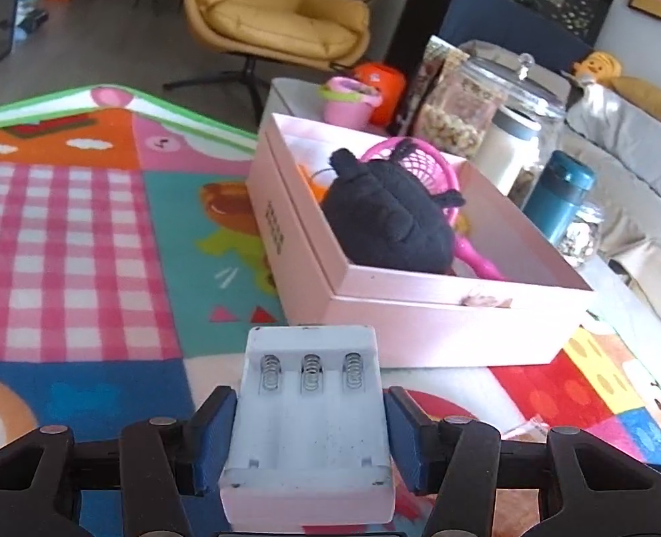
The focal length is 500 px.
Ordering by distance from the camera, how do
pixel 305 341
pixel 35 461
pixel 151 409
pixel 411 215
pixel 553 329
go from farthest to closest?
pixel 553 329 > pixel 411 215 > pixel 151 409 > pixel 305 341 > pixel 35 461

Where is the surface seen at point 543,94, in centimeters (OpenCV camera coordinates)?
(36.8, -29.9, 76.6)

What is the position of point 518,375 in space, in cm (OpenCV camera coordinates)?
(13.0, 7.3, 32.2)

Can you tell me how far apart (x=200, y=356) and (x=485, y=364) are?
18.3cm

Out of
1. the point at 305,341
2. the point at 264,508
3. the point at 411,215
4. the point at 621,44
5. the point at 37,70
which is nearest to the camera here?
the point at 264,508

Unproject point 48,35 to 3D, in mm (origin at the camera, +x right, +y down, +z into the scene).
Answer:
(-1555, -1318, 2247)

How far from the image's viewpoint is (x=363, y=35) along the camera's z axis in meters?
1.851

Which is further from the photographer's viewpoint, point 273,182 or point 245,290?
point 273,182

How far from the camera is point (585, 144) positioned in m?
1.687

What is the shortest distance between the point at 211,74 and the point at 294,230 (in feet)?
6.888

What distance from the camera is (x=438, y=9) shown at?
2.059 meters

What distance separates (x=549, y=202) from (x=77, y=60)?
226.8 centimetres

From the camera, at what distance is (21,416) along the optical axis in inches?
7.03

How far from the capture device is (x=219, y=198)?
1.237 feet

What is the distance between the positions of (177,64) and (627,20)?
7.783 ft

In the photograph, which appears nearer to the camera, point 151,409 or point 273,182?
point 151,409

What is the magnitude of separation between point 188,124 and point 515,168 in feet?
1.410

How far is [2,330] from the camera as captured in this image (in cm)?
20.7

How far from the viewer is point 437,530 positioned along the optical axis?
63 mm

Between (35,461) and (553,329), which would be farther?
(553,329)

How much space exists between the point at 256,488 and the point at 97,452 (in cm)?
4.0

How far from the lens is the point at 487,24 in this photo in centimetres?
206.3

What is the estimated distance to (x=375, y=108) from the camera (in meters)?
1.051
